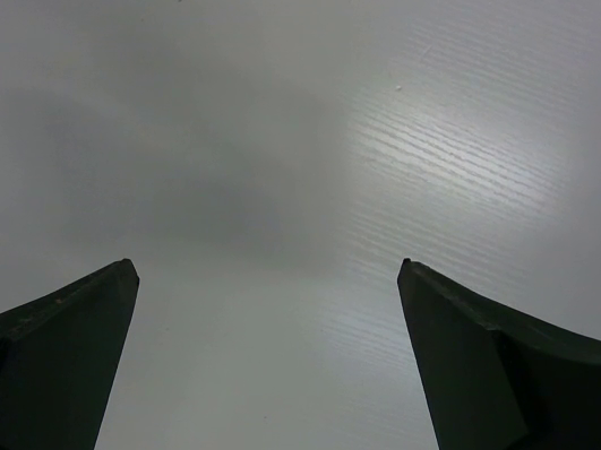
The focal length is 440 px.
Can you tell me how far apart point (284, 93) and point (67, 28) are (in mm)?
115

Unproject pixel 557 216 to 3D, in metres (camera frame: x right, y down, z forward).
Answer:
(0.140, -0.005, 0.244)

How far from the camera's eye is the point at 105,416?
0.907ft

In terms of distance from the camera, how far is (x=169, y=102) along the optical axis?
226 mm

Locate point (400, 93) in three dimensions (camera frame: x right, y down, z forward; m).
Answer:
(0.051, -0.067, 0.227)

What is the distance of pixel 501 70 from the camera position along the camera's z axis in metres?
0.224

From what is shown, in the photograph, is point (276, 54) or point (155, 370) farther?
point (155, 370)

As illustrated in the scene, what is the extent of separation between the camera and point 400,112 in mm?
229

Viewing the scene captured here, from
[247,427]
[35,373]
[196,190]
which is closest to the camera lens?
[35,373]

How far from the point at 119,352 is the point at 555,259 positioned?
23.0 centimetres

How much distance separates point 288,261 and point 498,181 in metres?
0.121

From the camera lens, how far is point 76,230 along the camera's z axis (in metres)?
0.244

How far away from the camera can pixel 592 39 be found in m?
0.220

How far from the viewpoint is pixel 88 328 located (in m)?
0.111

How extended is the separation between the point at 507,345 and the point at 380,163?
0.166 metres

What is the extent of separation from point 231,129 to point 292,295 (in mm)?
99

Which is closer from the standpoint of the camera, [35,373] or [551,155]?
[35,373]

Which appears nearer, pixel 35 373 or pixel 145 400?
pixel 35 373

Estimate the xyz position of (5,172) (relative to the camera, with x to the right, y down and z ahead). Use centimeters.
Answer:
(-16.2, -2.9, 23.5)

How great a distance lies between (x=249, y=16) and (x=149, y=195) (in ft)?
0.350

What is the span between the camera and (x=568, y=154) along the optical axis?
0.773 ft

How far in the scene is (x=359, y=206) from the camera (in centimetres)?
24.2

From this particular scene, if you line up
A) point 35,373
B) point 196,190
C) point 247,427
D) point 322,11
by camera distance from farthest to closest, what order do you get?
point 247,427
point 196,190
point 322,11
point 35,373
